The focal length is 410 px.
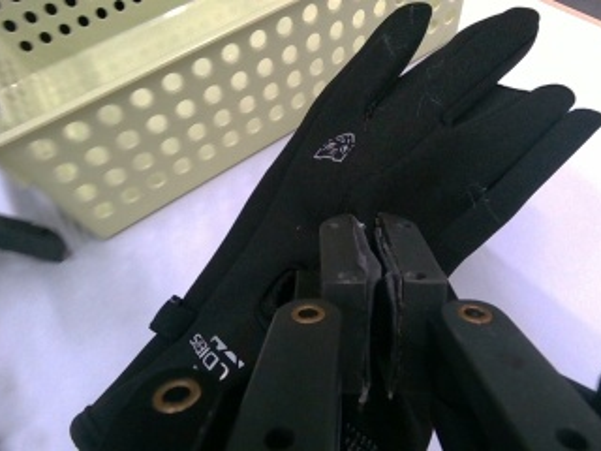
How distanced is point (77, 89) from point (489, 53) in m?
0.302

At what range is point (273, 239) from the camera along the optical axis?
0.100 m

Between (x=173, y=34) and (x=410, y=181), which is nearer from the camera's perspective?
(x=410, y=181)

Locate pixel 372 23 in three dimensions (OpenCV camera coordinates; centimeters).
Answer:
(4.0, -11.1, 22.1)

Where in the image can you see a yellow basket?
[166, 104]

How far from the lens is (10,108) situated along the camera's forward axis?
24.0 cm

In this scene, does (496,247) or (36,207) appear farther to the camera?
(36,207)

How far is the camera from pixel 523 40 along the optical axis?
10.2 centimetres

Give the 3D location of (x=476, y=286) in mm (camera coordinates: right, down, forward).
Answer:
(81, 28, 183)

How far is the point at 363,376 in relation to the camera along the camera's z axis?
77mm

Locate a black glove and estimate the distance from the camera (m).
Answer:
(374, 158), 0.102 m

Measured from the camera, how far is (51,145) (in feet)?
0.573

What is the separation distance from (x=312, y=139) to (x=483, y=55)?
0.051 m

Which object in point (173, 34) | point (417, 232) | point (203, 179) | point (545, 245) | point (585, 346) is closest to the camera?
point (417, 232)

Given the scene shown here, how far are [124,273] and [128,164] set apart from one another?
5.7 centimetres

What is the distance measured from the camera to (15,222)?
0.212 meters

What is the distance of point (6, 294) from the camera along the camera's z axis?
8.83 inches

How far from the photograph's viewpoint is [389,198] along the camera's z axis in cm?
9.9

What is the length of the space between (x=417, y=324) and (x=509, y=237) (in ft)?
0.476
